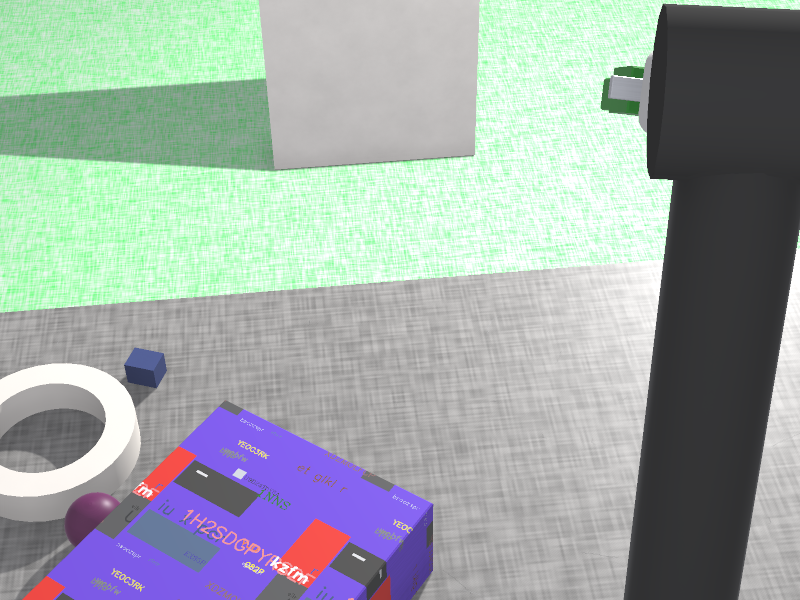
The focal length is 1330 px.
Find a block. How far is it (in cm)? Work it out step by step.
Location: (145, 367)
Opposite edges: (125, 363), (165, 372)
Apparent span = √((165 - 125)² + (372 - 363)²) = 41 px
Real span ≈ 2.7 cm
Depth = focal length × real span / apparent span = 1330 × 2.7 / 41 = 87.6 cm
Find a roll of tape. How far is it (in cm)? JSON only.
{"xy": [89, 469], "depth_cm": 80.9}
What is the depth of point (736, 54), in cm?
38.7
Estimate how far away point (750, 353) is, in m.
0.429
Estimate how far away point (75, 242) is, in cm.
210.2
